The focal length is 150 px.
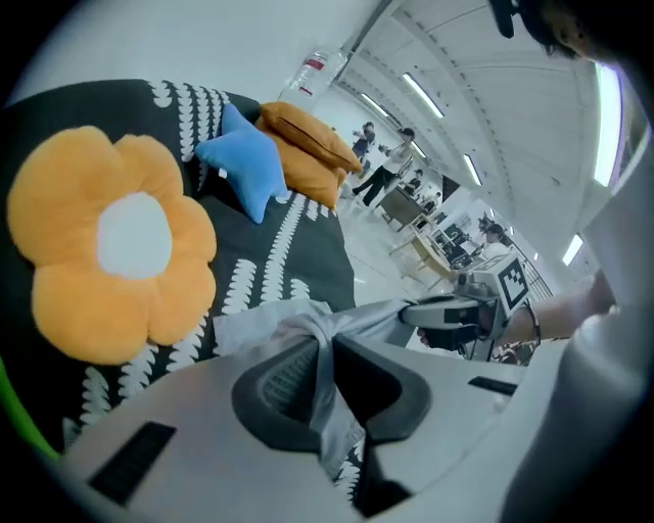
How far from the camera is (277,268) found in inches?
14.70

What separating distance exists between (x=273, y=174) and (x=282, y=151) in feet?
0.721

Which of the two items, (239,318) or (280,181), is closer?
(239,318)

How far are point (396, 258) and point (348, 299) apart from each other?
196.6cm

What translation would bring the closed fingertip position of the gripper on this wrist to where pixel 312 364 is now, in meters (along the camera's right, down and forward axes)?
(-0.016, 0.017, -0.019)

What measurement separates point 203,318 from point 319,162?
746mm

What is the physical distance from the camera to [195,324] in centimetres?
19.2

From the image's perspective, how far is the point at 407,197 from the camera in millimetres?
2969

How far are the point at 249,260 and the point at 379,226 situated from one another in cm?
273.4

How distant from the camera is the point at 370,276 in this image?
1440 mm

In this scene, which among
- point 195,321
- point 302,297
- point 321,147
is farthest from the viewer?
point 321,147

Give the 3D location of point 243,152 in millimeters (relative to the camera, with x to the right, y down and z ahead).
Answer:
(-205, -271, 323)

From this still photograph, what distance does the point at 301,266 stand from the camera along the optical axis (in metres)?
0.422

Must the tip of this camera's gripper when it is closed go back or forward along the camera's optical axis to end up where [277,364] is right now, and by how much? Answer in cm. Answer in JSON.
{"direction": "back", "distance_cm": 4.4}

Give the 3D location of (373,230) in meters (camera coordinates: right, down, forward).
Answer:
(0.779, -0.449, 2.358)

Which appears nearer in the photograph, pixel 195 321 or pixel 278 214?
pixel 195 321

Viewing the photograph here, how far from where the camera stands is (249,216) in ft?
1.333

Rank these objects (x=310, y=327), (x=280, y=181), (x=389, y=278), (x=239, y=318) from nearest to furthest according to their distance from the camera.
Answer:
1. (x=310, y=327)
2. (x=239, y=318)
3. (x=280, y=181)
4. (x=389, y=278)

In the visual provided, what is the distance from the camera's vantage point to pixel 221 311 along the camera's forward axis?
235mm

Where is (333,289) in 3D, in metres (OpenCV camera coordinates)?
(0.027, 0.089, 0.436)

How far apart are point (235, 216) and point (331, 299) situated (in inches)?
13.75

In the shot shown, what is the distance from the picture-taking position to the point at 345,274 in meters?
0.524

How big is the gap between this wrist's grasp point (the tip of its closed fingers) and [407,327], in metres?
0.152

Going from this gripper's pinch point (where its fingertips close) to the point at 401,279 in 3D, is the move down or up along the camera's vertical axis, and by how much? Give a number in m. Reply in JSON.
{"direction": "down", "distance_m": 0.202}

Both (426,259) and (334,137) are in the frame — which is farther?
(426,259)

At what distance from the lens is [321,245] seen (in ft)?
1.715

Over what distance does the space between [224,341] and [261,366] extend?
0.694 feet
